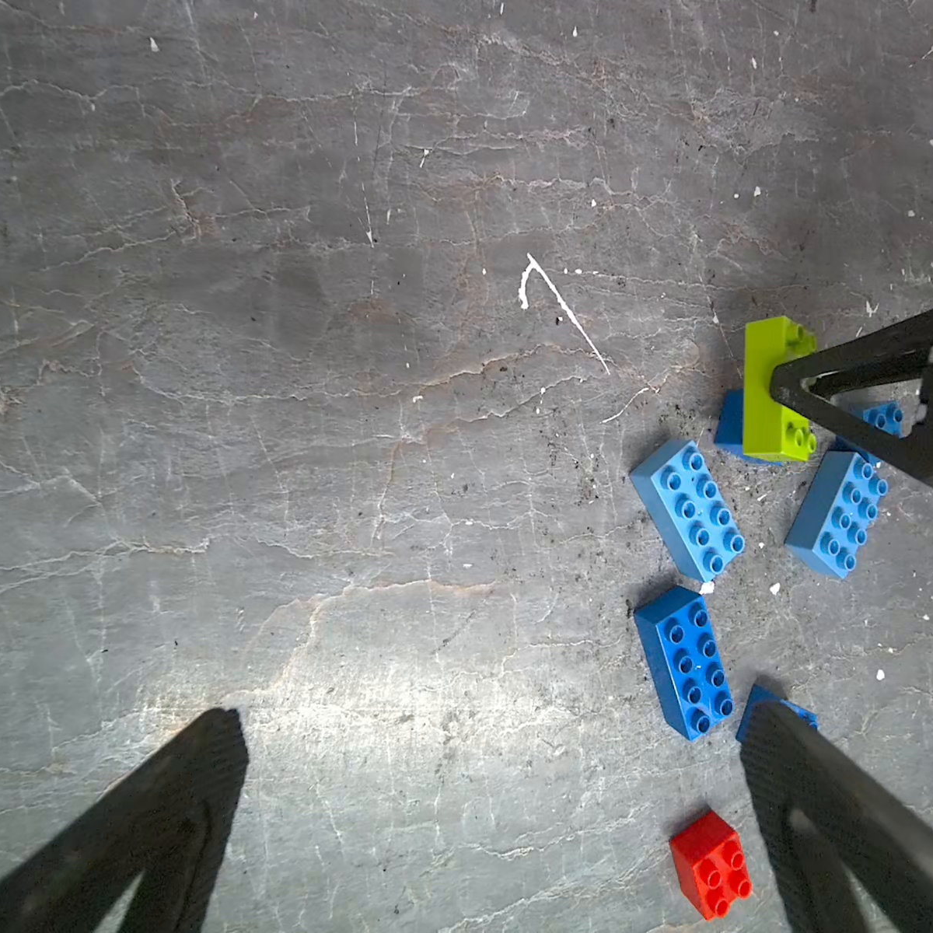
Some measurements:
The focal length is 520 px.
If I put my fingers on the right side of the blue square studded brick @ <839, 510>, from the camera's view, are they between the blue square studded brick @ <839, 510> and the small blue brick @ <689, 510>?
no
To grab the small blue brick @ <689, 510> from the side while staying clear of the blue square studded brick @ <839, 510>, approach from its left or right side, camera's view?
left
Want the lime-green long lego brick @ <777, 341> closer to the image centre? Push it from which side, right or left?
right
